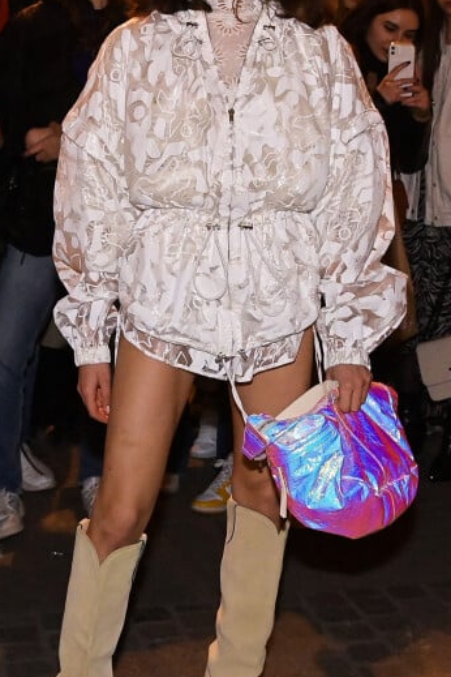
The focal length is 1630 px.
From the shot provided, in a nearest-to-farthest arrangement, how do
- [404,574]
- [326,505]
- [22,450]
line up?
[326,505]
[404,574]
[22,450]

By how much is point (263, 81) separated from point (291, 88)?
75 mm

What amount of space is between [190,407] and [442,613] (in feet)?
8.19

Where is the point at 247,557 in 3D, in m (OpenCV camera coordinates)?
(0.06, 0.59, 4.38)

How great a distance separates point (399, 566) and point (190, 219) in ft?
8.88

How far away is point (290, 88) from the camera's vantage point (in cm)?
409

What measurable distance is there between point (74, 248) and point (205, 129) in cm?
50

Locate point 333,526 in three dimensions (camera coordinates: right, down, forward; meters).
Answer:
(0.26, 0.45, 3.94)

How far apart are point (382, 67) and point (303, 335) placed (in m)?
3.83

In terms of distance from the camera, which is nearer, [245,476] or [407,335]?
[245,476]

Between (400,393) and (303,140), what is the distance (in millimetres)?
4255

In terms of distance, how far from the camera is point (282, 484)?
3.91m

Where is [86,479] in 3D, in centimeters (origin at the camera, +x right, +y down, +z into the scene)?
(-60, 60, 701)

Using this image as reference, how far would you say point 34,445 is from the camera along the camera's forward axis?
26.8ft

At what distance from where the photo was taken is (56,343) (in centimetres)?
736

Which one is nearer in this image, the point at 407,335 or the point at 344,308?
the point at 344,308

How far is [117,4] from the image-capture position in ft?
22.0

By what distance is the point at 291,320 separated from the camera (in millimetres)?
4152

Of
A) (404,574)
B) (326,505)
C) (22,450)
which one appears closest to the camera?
(326,505)

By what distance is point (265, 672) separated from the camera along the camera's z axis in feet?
17.3

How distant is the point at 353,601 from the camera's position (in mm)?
5961

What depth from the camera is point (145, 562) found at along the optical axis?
6.36m

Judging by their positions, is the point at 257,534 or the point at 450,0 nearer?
the point at 257,534
